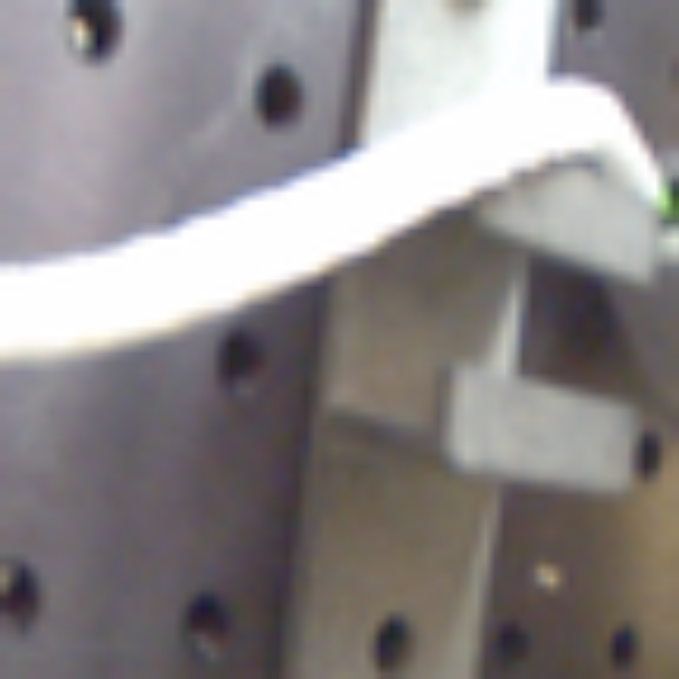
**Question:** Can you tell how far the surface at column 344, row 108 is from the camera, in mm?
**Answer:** 124 millimetres

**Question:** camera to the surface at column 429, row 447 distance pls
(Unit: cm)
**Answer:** 10.4 centimetres

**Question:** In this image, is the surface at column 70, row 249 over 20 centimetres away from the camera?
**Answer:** no

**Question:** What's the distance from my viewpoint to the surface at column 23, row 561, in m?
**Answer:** 0.105 metres

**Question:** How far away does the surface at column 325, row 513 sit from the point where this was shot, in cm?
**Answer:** 12.1 centimetres

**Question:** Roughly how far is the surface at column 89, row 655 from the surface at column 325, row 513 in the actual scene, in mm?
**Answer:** 31 millimetres

